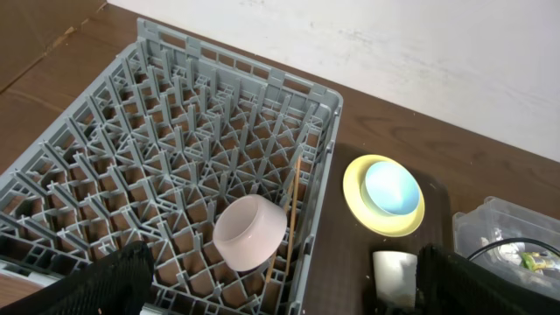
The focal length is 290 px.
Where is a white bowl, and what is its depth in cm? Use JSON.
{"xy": [249, 230], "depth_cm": 39.4}
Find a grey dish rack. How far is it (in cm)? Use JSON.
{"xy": [184, 135], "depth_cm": 57.7}
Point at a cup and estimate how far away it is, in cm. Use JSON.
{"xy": [394, 262], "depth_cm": 48.9}
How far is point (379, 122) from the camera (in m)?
0.726
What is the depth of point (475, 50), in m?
0.610
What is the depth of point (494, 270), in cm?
54.2
